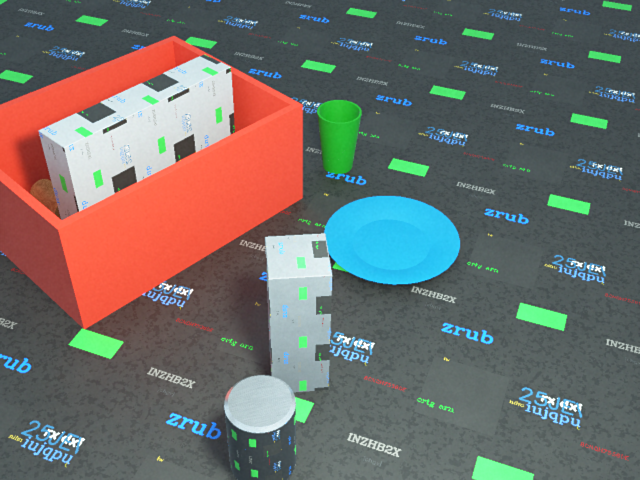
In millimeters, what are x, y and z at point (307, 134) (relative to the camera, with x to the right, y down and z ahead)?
(-22, -185, 1398)

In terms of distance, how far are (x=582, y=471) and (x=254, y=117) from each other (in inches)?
27.01

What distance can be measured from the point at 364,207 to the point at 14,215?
50.2 centimetres

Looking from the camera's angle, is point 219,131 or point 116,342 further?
point 219,131

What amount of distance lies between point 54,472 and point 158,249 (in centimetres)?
32.0

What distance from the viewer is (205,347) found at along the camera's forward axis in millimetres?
1021

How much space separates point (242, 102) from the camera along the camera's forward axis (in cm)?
123.4

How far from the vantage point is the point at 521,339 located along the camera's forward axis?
1039 mm

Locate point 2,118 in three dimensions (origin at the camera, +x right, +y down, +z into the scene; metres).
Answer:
(-0.453, -0.173, 1.136)

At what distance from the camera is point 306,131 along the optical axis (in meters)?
1.405

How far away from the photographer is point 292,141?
1.173 metres

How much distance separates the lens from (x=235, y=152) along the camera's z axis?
109.3cm

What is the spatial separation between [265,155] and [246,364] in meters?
0.312

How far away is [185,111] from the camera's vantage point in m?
1.141

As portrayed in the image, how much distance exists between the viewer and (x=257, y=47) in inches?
64.58

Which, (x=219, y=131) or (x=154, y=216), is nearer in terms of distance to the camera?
(x=154, y=216)

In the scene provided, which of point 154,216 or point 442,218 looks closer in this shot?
point 154,216
